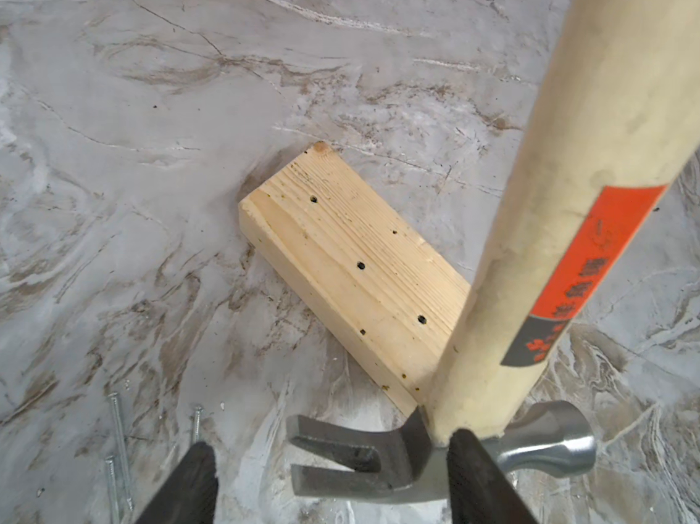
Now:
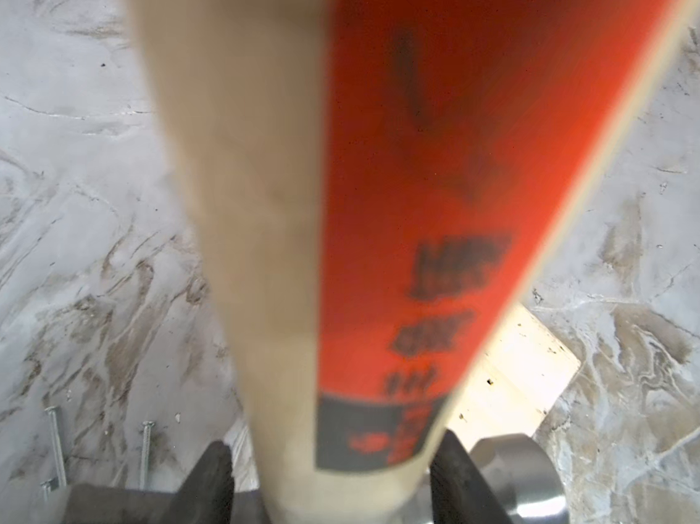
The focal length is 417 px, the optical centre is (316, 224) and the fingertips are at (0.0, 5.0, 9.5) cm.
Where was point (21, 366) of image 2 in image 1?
[85, 358]
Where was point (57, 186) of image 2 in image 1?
[115, 206]
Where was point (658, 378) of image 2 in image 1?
[603, 382]
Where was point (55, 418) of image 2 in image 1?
[116, 403]
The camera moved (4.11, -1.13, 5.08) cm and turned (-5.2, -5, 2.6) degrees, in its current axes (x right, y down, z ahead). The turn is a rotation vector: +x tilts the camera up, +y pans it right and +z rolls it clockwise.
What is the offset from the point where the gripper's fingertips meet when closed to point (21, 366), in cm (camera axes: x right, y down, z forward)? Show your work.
Match in image 1: (85, 358)
Lens distortion: small
Without the rotation = (85, 358) rotated by (5.2, 5, -2.6) degrees = (140, 321)
Shift in x = 140 − 21 = 119 px
Pixels from centre = 140 − 316 = -176 px
Depth = (focal length × move right − pixels from centre × move ahead) ÷ shift = (417 × 4.11 − (-176) × 5.08) ÷ 119 = (1713.87 − (-894.08)) ÷ 119 = 2607.95 ÷ 119 = 21.9 cm
Right of the camera ≈ -15.5 cm
Down from the camera ≈ 6.9 cm
Offset = (right, down, depth) − fingertips = (-15.5, 6.9, 21.9) − (0.0, 5.0, 9.5) = (-15.5, 1.9, 12.4) cm
Would closing now pinch that exact spot? no
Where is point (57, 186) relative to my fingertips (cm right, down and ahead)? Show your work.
Match in image 1: (115, 206)
Lens distortion: small
Without the rotation = (115, 206) rotated by (5.2, 5, -2.6) degrees = (156, 177)
Shift in x = 156 − 57 = 99 px
Pixels from centre = 156 − 316 = -160 px
Depth = (focal length × move right − pixels from centre × move ahead) ÷ shift = (417 × 4.11 − (-160) × 5.08) ÷ 99 = (1713.87 − (-812.8)) ÷ 99 = 2526.67 ÷ 99 = 25.5 cm
Right of the camera = (x − centre x) × depth ÷ focal length = (57 − 316) × 25.5 ÷ 417 = -15.8 cm
Down from the camera = (y − centre y) × depth ÷ focal length = (186 − 224) × 25.5 ÷ 417 = -2.3 cm
Offset = (right, down, depth) − fingertips = (-15.8, -2.3, 25.5) − (0.0, 5.0, 9.5) = (-15.8, -7.3, 16.0) cm
Would closing now pinch that exact spot? no
